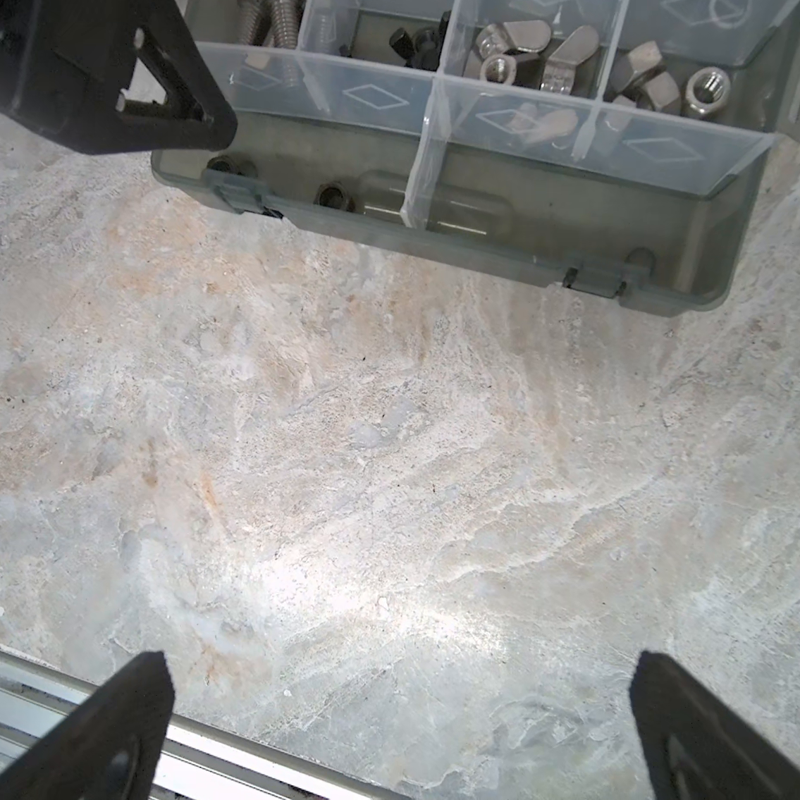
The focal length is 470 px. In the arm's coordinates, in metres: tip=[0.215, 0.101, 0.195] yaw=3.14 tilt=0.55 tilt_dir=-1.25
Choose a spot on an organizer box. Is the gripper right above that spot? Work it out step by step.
Organizer box: pixel (697, 268)
Going straight down, the gripper lands at: (454, 518)
Error right in the image ≈ 0.127 m
Error up in the image ≈ 0.124 m
Image right, in the arm's axes = (cos(yaw), sin(yaw)) = (cos(3.14), sin(3.14)) = (-1.000, 0.002)
Image up, in the arm's axes = (-sin(yaw), cos(yaw)) = (-0.002, -1.000)
Move = error right · image right + error up · image up = 0.127 · (-1.000, 0.002) + 0.124 · (-0.002, -1.000) = (-0.127, -0.124) m
Target = tip + move = (0.215, 0.101) + (-0.127, -0.124) = (0.088, -0.023) m
Distance to move = √((-0.127)² + (-0.124)²) = 0.177 m
Lined up (within 0.02 m)? 0.177 ≥ 0.02, so no
